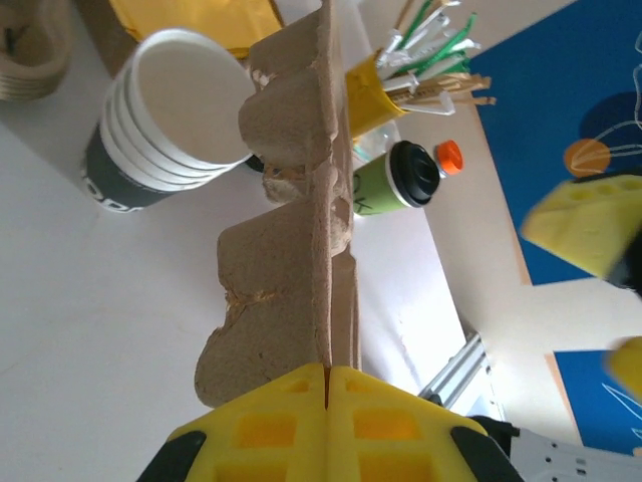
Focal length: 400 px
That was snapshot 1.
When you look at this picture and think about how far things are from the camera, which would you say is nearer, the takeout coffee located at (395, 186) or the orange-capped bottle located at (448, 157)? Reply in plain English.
Of the orange-capped bottle located at (448, 157) and the takeout coffee located at (395, 186), the one nearer the lens is the takeout coffee.
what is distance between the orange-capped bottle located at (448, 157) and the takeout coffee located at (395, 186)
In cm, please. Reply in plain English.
The vector from the orange-capped bottle located at (448, 157) to the takeout coffee located at (395, 186) has a length of 17.7 centimeters.
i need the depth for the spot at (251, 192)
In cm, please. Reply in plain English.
The spot at (251, 192) appears at a camera distance of 45.4 centimeters.
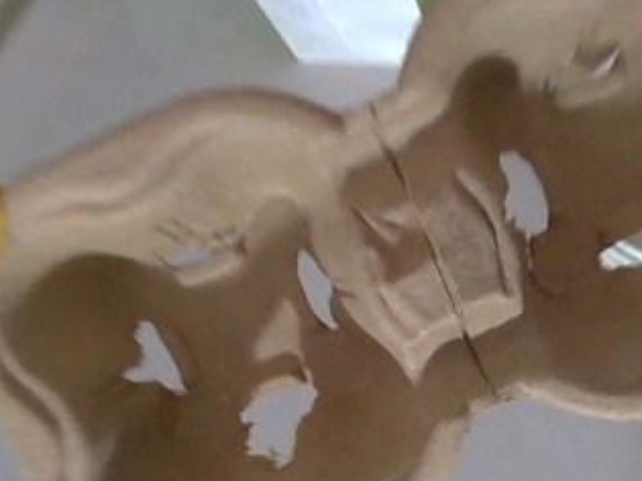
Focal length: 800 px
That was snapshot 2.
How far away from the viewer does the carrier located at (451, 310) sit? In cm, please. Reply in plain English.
Relative to the camera, the carrier located at (451, 310) sits at a depth of 17.0 centimeters.
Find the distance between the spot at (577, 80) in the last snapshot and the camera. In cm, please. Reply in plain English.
From where the picture was taken, the spot at (577, 80) in the last snapshot is about 19.6 centimeters away.
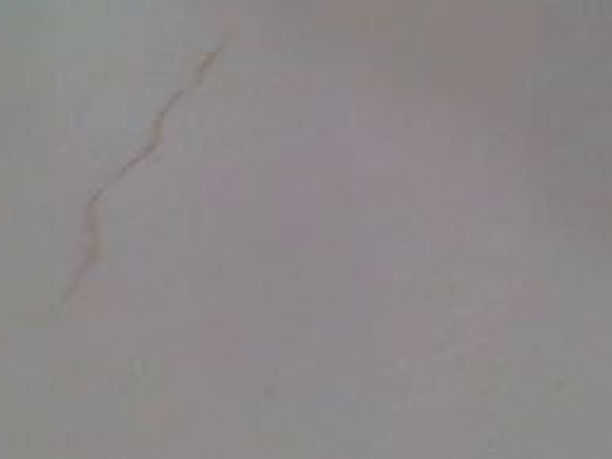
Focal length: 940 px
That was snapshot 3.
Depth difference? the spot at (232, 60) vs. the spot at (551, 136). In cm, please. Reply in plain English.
Measured from the camera, the spot at (232, 60) sits behind the spot at (551, 136) by 3.6 centimeters.
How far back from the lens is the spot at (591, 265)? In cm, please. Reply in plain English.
Looking through the camera, the spot at (591, 265) is about 20.9 centimeters away.
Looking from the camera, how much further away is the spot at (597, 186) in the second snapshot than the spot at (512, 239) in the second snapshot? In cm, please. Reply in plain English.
The extra depth of the spot at (597, 186) in the second snapshot over the spot at (512, 239) in the second snapshot is 2.9 centimeters.
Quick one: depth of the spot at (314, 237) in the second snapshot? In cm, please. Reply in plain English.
Along the camera's viewing axis, the spot at (314, 237) in the second snapshot is 18.8 centimeters out.
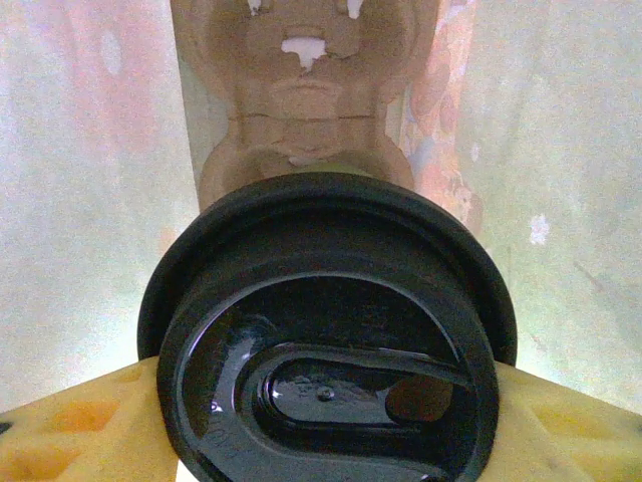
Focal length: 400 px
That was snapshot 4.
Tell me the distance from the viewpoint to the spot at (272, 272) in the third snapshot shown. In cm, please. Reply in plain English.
The camera's distance to the spot at (272, 272) in the third snapshot shown comes out to 22.0 centimeters.
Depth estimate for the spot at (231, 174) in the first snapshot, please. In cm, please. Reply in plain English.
Along the camera's viewing axis, the spot at (231, 174) in the first snapshot is 44.0 centimeters out.
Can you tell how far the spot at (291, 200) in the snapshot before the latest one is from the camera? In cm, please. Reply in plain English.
The z-distance from the camera to the spot at (291, 200) in the snapshot before the latest one is 23.3 centimeters.
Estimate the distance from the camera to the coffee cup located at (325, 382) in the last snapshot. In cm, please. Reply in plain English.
The coffee cup located at (325, 382) in the last snapshot is at a depth of 8.4 centimeters.
